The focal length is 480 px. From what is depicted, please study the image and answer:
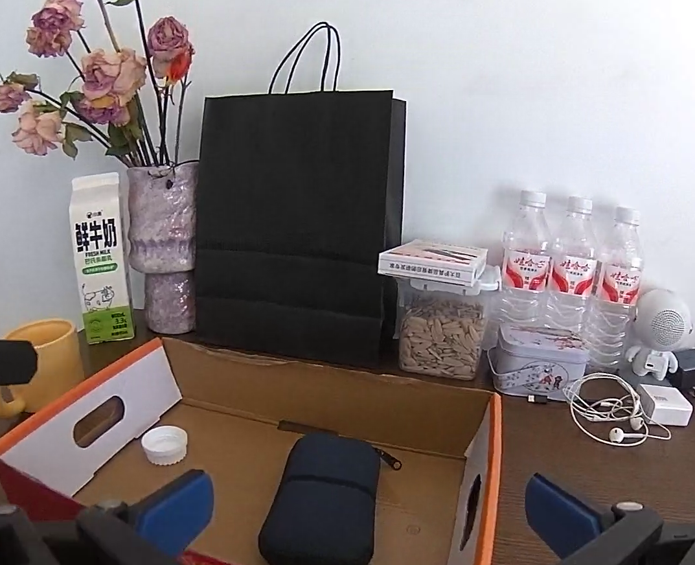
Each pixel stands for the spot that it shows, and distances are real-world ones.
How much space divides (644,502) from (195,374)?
1.441ft

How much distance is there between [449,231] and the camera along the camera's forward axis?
2.085ft

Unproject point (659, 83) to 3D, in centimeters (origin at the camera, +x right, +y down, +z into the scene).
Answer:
(40.4, -28.6, 50.7)

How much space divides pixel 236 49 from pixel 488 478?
0.656 m

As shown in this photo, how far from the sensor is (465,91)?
586 millimetres

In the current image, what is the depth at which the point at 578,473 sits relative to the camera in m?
0.370

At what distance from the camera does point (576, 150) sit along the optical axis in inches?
22.18

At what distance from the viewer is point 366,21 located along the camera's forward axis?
23.43 inches

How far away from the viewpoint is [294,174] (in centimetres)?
56.0

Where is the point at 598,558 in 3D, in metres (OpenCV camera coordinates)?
(0.041, 0.043, 0.061)

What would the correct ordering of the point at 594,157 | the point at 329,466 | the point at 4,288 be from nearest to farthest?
the point at 329,466
the point at 594,157
the point at 4,288

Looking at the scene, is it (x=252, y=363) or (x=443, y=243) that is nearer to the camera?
(x=252, y=363)

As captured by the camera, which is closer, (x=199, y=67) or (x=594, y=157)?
(x=594, y=157)

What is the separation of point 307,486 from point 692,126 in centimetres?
64.1

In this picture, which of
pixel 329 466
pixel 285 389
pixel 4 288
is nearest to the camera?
pixel 329 466

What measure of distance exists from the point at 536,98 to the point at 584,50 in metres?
0.101

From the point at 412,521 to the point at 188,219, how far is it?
47.6 centimetres

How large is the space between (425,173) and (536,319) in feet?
0.783

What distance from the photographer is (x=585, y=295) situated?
1.813 ft

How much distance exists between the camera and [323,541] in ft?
0.861

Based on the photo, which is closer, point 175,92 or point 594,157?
point 594,157

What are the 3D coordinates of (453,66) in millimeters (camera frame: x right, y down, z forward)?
(134, -290, 582)

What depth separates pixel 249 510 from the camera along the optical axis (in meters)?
0.323
